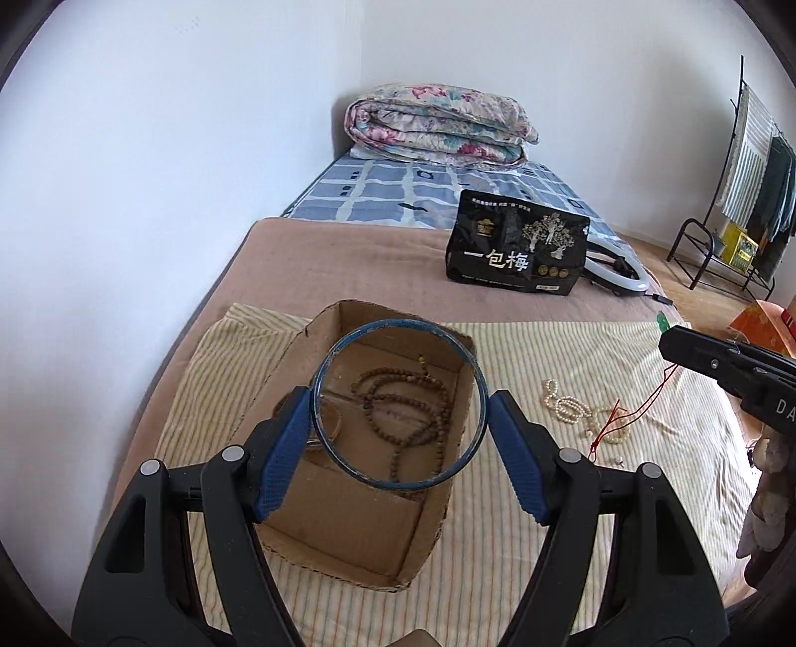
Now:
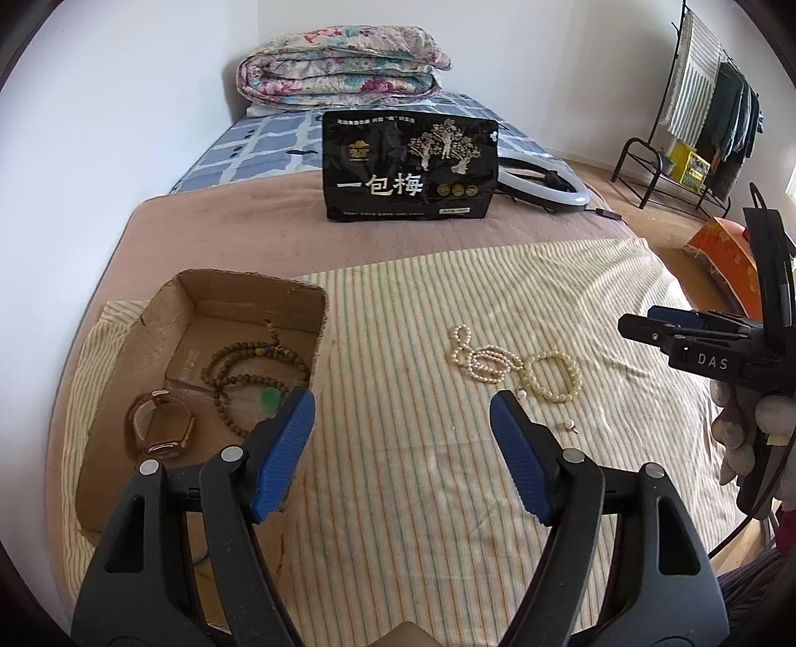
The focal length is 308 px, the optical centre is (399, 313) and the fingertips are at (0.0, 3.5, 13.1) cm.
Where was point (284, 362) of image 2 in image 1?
[428, 389]
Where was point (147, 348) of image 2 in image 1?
[303, 356]
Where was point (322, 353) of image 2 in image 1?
[462, 387]
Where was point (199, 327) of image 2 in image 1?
[344, 347]
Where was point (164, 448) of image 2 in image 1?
[314, 441]
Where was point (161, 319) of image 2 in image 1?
[318, 335]
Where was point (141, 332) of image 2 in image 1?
[303, 341]
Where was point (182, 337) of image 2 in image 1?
[328, 352]
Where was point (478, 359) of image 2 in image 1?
[562, 405]
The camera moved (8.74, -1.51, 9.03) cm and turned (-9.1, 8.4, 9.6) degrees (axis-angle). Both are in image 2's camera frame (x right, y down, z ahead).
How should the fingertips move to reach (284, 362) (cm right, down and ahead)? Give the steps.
In image 1: (428, 389)
Lens distortion: small
Corrected for the turn = (428, 389) rotated by (9.1, -8.4, -9.6) degrees = (391, 337)
Disparity in x = 391 − 284 = 107 px
Pixels from centre = 391 − 399 = -8 px
Depth = (focal length × move right − pixels from centre × move ahead) / disparity = (308 × 8.74 − (-8) × 9.03) / 107 = (2691.92 − (-72.24)) / 107 = 2764.16 / 107 = 25.8 cm
Right of the camera ≈ -10.3 cm
Down from the camera ≈ 4.3 cm
Offset = (right, down, depth) − fingertips = (-10.3, 4.3, 25.8) − (0.0, 3.5, 13.1) = (-10.3, 0.8, 12.7) cm
If I closed now, would that point be between the fingertips? no
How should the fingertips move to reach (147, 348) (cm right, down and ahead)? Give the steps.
In image 1: (303, 356)
Lens distortion: too large to triangulate
Depth by eye ≈ 20.6 cm
Right of the camera ≈ -22.8 cm
Down from the camera ≈ 3.1 cm
Offset = (right, down, depth) − fingertips = (-22.8, 3.1, 20.6) − (0.0, 3.5, 13.1) = (-22.8, -0.4, 7.5) cm
If I closed now, would that point be between the fingertips? no
